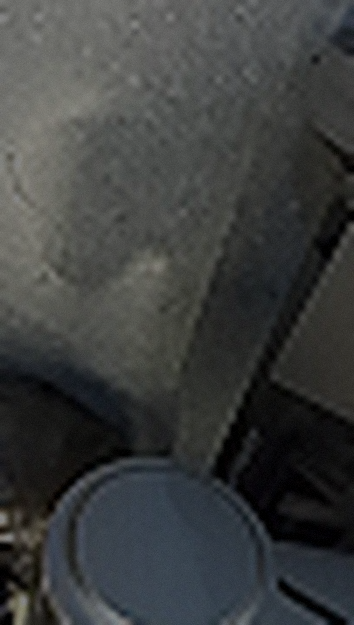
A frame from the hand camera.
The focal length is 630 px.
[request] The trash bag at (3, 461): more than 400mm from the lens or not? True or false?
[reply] True.
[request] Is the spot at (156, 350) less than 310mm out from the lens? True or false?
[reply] False.
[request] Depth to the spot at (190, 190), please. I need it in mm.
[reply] 501mm.
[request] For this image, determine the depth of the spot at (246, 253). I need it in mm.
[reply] 546mm.
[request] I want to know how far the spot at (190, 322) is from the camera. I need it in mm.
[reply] 590mm.
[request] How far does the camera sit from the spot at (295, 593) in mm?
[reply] 335mm.
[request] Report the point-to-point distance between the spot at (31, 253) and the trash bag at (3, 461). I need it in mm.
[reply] 171mm.
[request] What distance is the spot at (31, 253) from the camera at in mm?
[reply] 523mm.
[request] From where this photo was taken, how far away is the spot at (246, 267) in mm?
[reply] 555mm.
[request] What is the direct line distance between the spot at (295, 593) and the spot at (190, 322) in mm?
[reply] 295mm.
